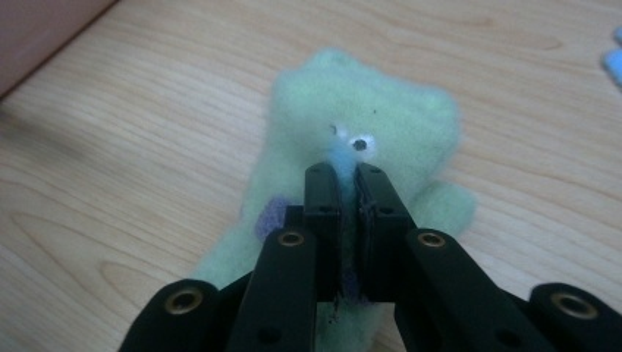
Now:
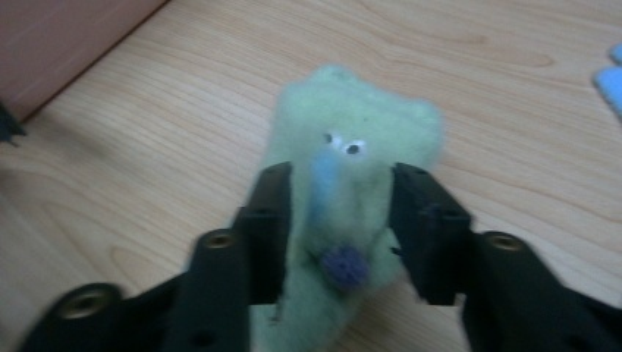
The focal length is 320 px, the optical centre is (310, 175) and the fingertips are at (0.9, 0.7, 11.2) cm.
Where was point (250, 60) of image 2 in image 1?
[244, 45]
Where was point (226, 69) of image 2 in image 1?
[218, 54]
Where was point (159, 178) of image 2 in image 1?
[151, 179]
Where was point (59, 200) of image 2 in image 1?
[31, 209]
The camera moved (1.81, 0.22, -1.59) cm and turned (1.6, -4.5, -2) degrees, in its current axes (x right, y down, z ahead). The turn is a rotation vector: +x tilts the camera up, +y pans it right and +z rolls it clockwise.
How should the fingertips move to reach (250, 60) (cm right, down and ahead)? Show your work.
Same point in image 1: (244, 45)
Lens distortion: small
Without the rotation = (244, 45) rotated by (-1.6, 4.5, 2) degrees = (275, 55)
Parallax in x = 275 - 250 = 25 px
Pixels from centre = 275 - 310 = -35 px
Depth = (focal length * move right - pixels from centre * move ahead) / parallax = (320 * 1.81 - (-35) * (-1.59)) / 25 = (579.2 - 55.65) / 25 = 523.55 / 25 = 20.9 cm
Right of the camera = (x - centre x) * depth / focal length = (250 - 310) * 20.9 / 320 = -3.9 cm
Down from the camera = (y - centre y) * depth / focal length = (60 - 175) * 20.9 / 320 = -7.5 cm
Offset = (right, down, depth) - fingertips = (-3.9, -7.5, 20.9) - (0.9, 0.7, 11.2) = (-4.8, -8.2, 9.7) cm
Would closing now pinch that exact spot? no
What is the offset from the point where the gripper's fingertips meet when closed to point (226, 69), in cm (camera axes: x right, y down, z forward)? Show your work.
Same point in image 1: (218, 54)
Lens distortion: small
Without the rotation = (218, 54) rotated by (-1.6, 4.5, 2) degrees = (249, 64)
Parallax in x = 249 - 226 = 23 px
Pixels from centre = 249 - 310 = -61 px
Depth = (focal length * move right - pixels from centre * move ahead) / parallax = (320 * 1.81 - (-61) * (-1.59)) / 23 = (579.2 - 96.99) / 23 = 482.21 / 23 = 21.0 cm
Right of the camera = (x - centre x) * depth / focal length = (226 - 310) * 21.0 / 320 = -5.5 cm
Down from the camera = (y - centre y) * depth / focal length = (69 - 175) * 21.0 / 320 = -7.0 cm
Offset = (right, down, depth) - fingertips = (-5.5, -7.0, 21.0) - (0.9, 0.7, 11.2) = (-6.4, -7.7, 9.8) cm
Would closing now pinch that exact spot? no
